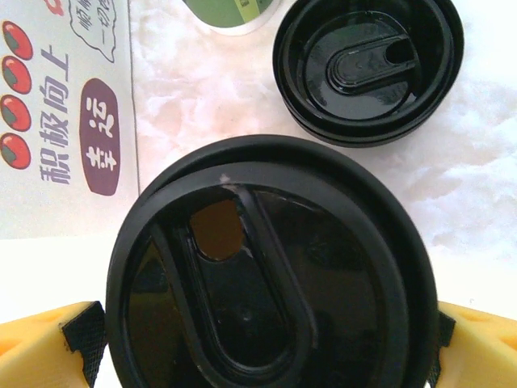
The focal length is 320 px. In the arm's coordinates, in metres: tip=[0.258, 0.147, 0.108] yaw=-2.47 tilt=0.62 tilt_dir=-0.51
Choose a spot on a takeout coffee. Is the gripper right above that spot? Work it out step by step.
Takeout coffee: pixel (271, 267)
Where the gripper would land: (260, 317)
Error right in the picture ≈ 0.005 m
Error up in the picture ≈ 0.015 m
Picture right, in the arm's axes = (cos(yaw), sin(yaw)) = (cos(-2.47), sin(-2.47)) = (-0.783, -0.622)
Picture up, in the arm's axes = (-sin(yaw), cos(yaw)) = (0.622, -0.783)
Move = error right * picture right + error up * picture up = 0.005 * (-0.783, -0.622) + 0.015 * (0.622, -0.783) = (0.005, -0.015) m
Target = tip + move = (0.258, 0.147) + (0.005, -0.015) = (0.263, 0.132) m
Distance to move = sqrt(0.005^2 + (-0.015)^2) = 0.016 m
Lined up (within 0.02 m)? 0.016 < 0.02, so yes
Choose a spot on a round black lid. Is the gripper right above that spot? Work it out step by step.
Round black lid: pixel (347, 243)
Where the gripper would land: (260, 317)
Error right in the picture ≈ 0.025 m
Error up in the picture ≈ 0.021 m
Picture right, in the arm's axes = (cos(yaw), sin(yaw)) = (cos(-2.47), sin(-2.47)) = (-0.783, -0.622)
Picture up, in the arm's axes = (-sin(yaw), cos(yaw)) = (0.622, -0.783)
Move = error right * picture right + error up * picture up = 0.025 * (-0.783, -0.622) + 0.021 * (0.622, -0.783) = (-0.007, -0.032) m
Target = tip + move = (0.258, 0.147) + (-0.007, -0.032) = (0.251, 0.115) m
Distance to move = sqrt((-0.007)^2 + (-0.032)^2) = 0.033 m
Lined up (within 0.02 m)? 0.033 >= 0.02, so no
